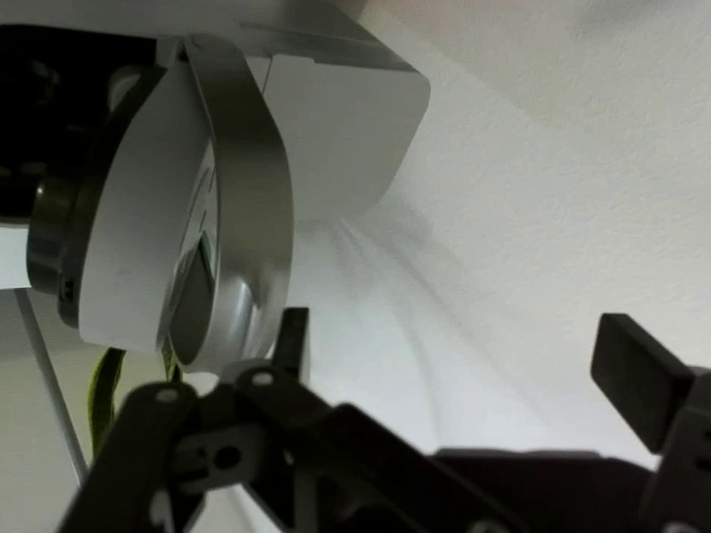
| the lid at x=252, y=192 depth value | 0.184 m. |
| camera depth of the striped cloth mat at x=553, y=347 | Not in frame. |
